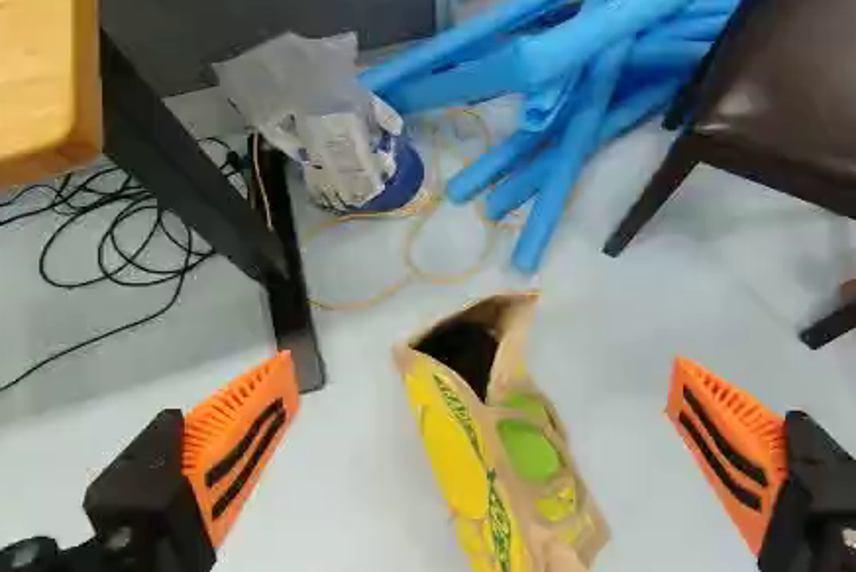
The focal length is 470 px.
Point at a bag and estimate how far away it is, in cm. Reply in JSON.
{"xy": [527, 521], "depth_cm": 54.1}
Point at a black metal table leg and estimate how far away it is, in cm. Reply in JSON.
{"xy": [156, 150], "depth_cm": 46.7}
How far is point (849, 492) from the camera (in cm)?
11.7
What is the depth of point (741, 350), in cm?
93.4
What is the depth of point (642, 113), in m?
1.05
